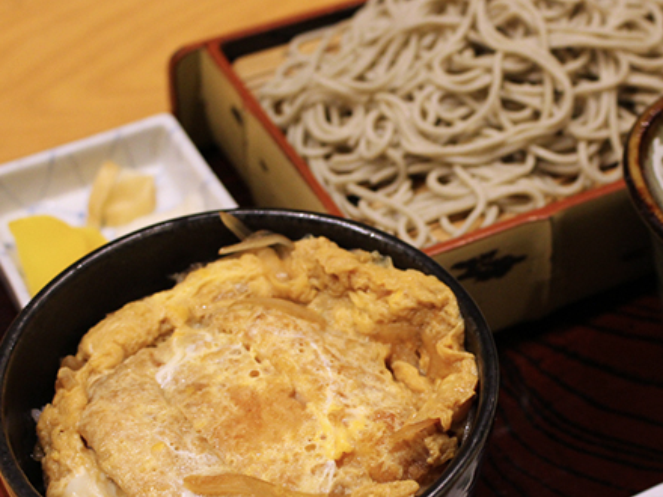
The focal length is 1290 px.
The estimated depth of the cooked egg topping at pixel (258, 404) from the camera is 32.8 centimeters.
